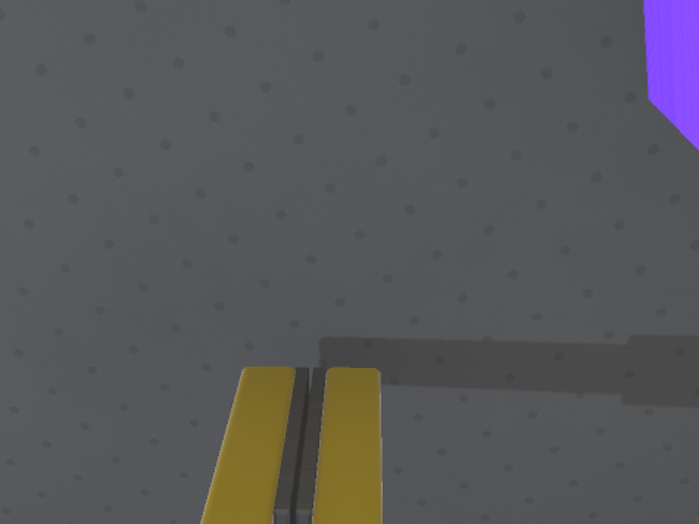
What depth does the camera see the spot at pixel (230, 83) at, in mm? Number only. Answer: 135
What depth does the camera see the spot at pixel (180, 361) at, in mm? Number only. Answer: 162
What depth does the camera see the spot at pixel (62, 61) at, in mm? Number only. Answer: 135
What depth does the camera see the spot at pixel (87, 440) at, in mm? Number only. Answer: 173
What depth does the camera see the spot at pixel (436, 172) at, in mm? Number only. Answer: 140
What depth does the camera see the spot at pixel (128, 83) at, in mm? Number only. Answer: 136
